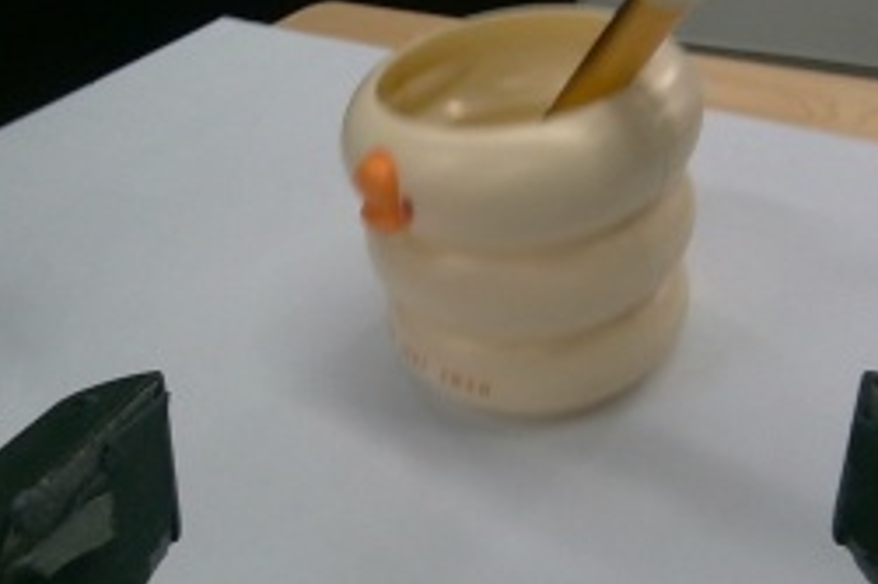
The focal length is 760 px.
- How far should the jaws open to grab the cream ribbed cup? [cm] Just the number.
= 9.5
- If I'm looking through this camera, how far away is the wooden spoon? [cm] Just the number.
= 17.2
